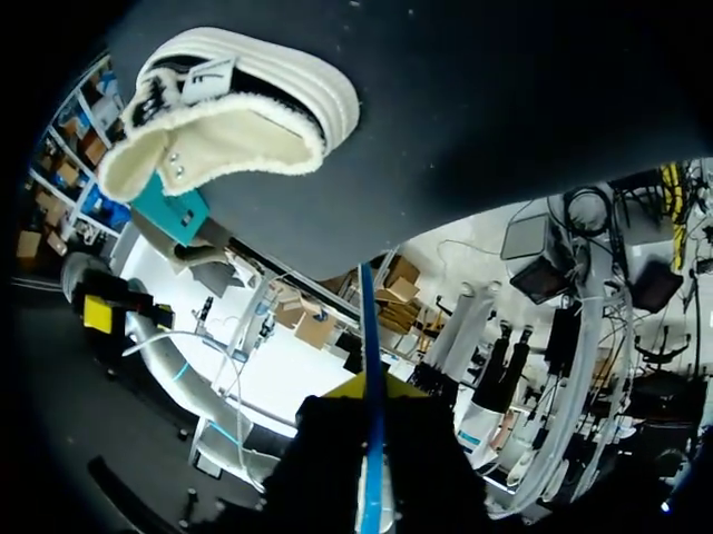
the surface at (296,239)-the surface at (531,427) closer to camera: The surface at (296,239)
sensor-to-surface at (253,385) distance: 2.87 m
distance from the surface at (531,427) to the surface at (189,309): 5.26 m
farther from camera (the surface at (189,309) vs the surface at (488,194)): The surface at (189,309)
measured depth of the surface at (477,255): 1.45 m
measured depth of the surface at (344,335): 3.24 m
